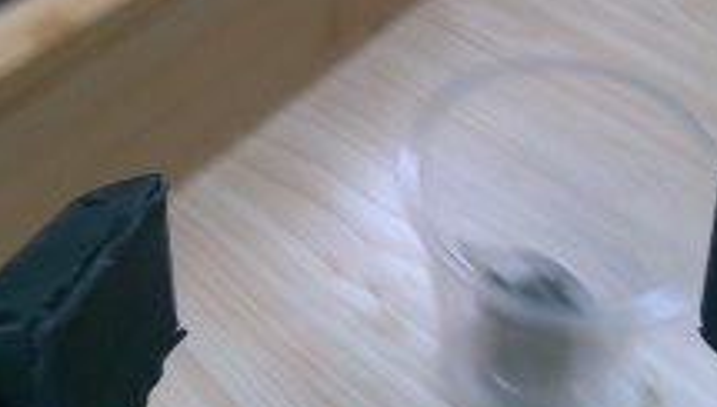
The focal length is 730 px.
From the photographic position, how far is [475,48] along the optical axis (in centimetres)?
31.2

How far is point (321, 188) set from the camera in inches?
10.78

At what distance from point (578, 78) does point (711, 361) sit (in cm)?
11.1

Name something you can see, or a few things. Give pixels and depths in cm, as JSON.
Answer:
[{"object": "tea box", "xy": [171, 11], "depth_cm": 22.9}, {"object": "cup", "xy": [555, 238], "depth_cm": 19.6}]

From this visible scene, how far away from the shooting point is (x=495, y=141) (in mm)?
177

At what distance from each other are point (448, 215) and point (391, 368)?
6.7cm

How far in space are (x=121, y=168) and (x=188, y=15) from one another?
58 mm

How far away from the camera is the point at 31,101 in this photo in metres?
0.210

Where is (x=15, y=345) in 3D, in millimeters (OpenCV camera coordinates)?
(-29, 12, 63)

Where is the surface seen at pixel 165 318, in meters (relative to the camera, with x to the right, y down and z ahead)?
(-0.024, 0.014, 0.094)

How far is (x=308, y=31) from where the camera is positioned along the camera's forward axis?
0.933ft

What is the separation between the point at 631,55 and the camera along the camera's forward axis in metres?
0.304

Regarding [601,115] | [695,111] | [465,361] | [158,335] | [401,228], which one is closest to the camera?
[158,335]

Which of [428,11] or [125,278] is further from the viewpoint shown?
[428,11]

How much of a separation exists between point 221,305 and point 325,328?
0.037 meters

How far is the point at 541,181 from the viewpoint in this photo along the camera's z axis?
0.599 feet

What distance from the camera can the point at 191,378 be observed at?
0.235 meters

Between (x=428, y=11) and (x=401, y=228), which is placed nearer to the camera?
(x=401, y=228)
